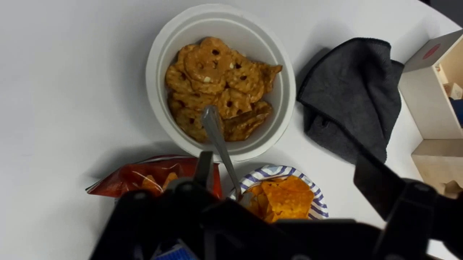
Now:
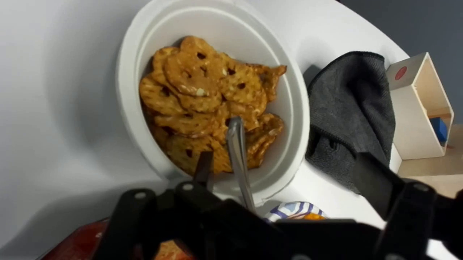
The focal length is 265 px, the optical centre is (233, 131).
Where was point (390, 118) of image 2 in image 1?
[395, 100]
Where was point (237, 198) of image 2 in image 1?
[219, 157]
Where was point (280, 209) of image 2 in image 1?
[262, 169]
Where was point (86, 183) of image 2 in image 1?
[129, 140]
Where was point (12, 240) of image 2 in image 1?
[89, 168]
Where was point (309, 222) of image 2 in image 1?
on the gripper
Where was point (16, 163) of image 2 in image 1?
[90, 125]
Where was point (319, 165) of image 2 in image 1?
[313, 139]
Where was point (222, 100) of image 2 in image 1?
[225, 87]
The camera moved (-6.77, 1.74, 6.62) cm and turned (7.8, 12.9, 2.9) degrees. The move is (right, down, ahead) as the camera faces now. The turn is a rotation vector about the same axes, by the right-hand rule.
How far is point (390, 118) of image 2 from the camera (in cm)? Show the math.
Same point in image 1: (395, 100)
Lens distortion: small
With the camera's turn undone = (395, 100) rotated by (-7.8, -12.9, -2.9) degrees = (320, 132)
Parallax in x = 320 − 390 = -70 px
Pixels from centre = 320 − 233 = 87 px
Depth = (focal length × move right − pixels from centre × move ahead) / parallax = (265 × (-6.77) − 87 × 6.62) / (-70) = (-1794.05 − 575.94) / (-70) = -2369.99 / (-70) = 33.9 cm
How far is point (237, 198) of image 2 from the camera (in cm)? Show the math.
Same point in image 1: (219, 157)
Lens distortion: small
With the camera's turn undone = (219, 157) rotated by (-7.8, -12.9, -2.9) degrees = (159, 198)
Parallax in x = 159 − 237 = -78 px
Pixels from centre = 159 − 233 = -74 px
Depth = (focal length × move right − pixels from centre × move ahead) / parallax = (265 × (-6.77) − (-74) × 6.62) / (-78) = (-1794.05 − (-489.88)) / (-78) = -1304.17 / (-78) = 16.7 cm
